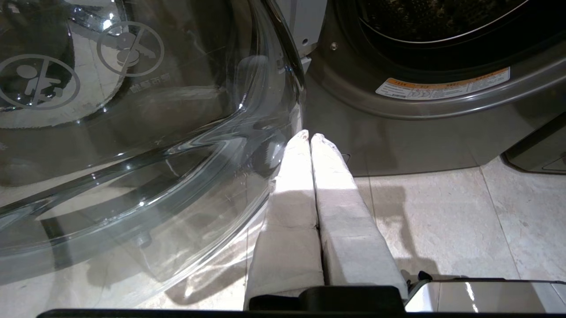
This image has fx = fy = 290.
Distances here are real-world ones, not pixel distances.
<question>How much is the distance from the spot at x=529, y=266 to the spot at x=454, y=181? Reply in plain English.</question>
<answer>The actual distance between the spot at x=529, y=266 and the spot at x=454, y=181 is close to 260mm.</answer>
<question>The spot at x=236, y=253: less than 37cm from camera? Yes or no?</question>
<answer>no</answer>
